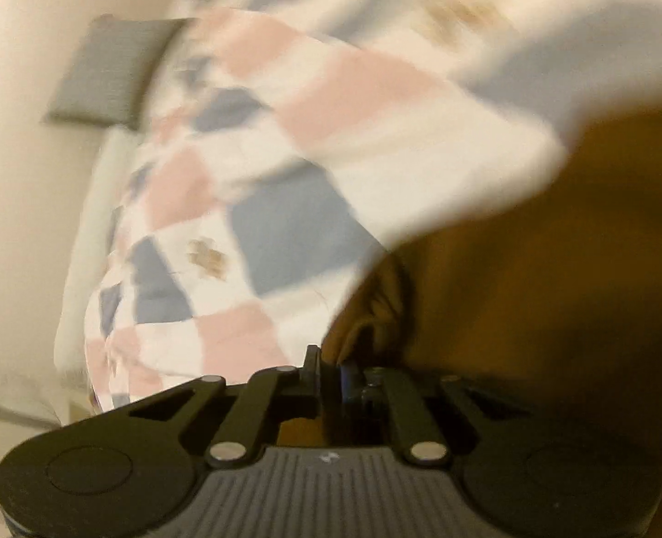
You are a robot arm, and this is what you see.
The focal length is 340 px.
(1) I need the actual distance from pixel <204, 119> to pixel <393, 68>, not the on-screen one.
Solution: About 0.332 m
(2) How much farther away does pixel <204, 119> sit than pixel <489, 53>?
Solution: About 0.286 m
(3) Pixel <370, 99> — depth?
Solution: About 0.239 m
